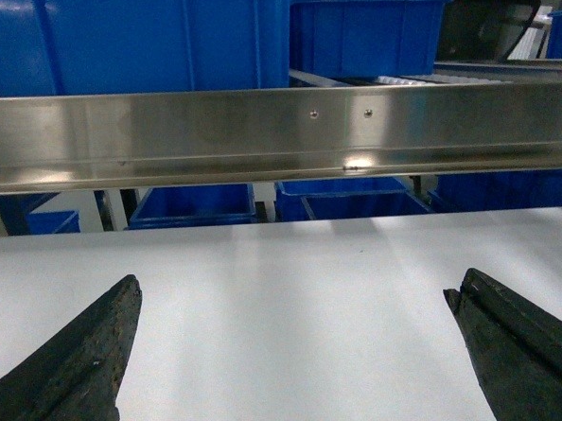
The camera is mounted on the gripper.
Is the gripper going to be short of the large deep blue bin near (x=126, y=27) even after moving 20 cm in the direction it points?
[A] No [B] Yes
[B] Yes
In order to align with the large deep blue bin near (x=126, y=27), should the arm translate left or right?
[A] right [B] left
[B] left
